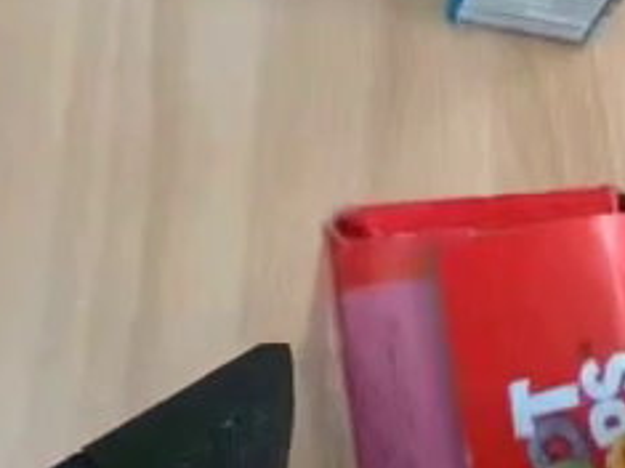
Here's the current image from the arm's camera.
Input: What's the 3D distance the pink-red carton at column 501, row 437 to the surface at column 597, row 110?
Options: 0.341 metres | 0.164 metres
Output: 0.164 metres
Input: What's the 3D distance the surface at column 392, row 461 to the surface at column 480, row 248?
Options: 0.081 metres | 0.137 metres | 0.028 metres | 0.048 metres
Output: 0.028 metres
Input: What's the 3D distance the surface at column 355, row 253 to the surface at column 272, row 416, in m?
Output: 0.022 metres
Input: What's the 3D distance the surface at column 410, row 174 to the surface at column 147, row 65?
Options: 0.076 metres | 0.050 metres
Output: 0.076 metres
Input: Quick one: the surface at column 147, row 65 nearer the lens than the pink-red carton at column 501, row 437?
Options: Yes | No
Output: No
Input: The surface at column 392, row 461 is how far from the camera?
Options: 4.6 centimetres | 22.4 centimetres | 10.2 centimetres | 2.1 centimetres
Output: 10.2 centimetres
